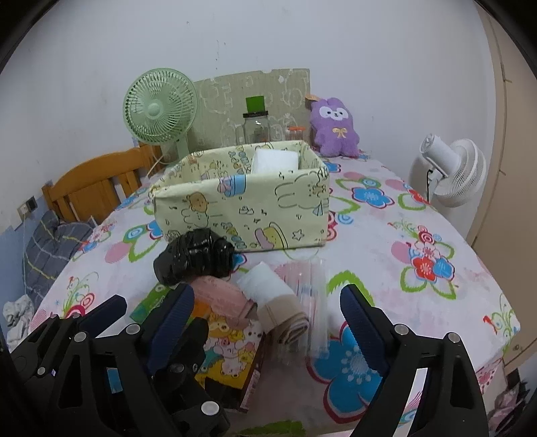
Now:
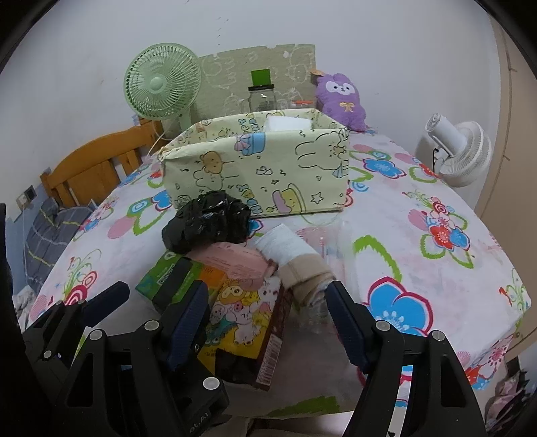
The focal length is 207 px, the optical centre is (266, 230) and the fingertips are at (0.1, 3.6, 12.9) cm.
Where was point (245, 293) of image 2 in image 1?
[232, 331]
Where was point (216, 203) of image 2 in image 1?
[200, 241]
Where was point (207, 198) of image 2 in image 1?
[194, 235]
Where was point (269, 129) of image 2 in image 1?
[257, 164]
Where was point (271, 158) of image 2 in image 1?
[252, 199]
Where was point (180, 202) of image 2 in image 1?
[170, 236]
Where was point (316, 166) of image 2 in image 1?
[296, 205]
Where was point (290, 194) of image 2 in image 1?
[272, 231]
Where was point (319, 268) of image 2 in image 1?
[292, 310]
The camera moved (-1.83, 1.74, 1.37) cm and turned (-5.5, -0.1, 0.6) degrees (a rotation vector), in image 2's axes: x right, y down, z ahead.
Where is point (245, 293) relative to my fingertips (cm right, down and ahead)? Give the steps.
In image 1: (232, 331)
Lens distortion: too large to triangulate
Depth ~ 13.2 cm
Right of the camera ~ -1.4 cm
Down from the camera ~ 4.2 cm
From the fingertips = (right, down, depth) - fingertips = (-1.4, 4.2, 13.2) - (0.1, 3.6, 12.9) = (-1.5, 0.6, 0.3) cm
Would the fingertips close on that exact spot? yes
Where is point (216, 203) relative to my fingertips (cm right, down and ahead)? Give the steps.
In image 1: (200, 241)
Lens distortion: small
With the camera's turn undone = (200, 241) rotated by (5.5, 0.1, -0.6) degrees = (200, 222)
Shift in y = 222 - 203 = 19 px
Pixels from centre = 222 - 230 = -8 px
Depth = (focal length * move down - pixels from centre * move ahead) / shift = (207 * 1.74 - (-8) * 1.37) / 19 = (360.18 - (-10.96)) / 19 = 371.14 / 19 = 19.5 cm
Right of the camera ~ -4.9 cm
Down from the camera ~ -2.5 cm
From the fingertips = (right, down, depth) - fingertips = (-4.9, -2.5, 19.5) - (0.1, 3.6, 12.9) = (-5.0, -6.1, 6.6) cm
Would the fingertips close on that exact spot? no
